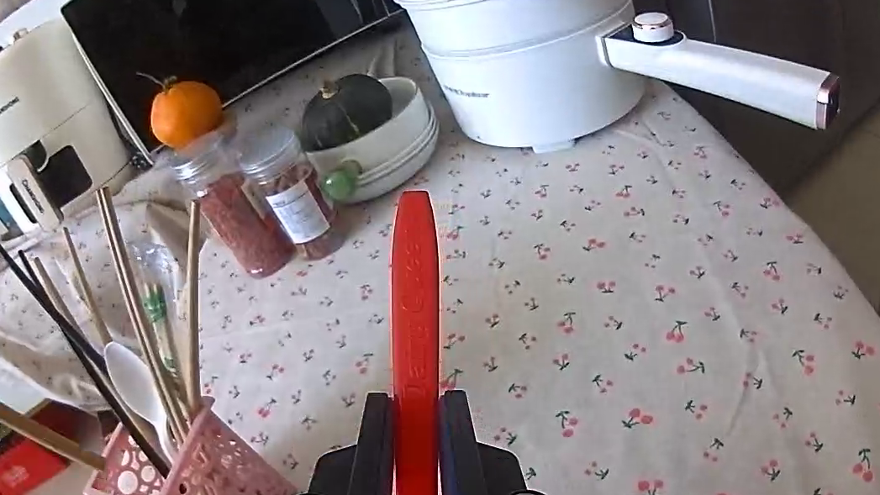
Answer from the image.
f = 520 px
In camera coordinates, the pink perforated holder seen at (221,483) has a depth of 25.7 cm.
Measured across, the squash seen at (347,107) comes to 9.7 cm.
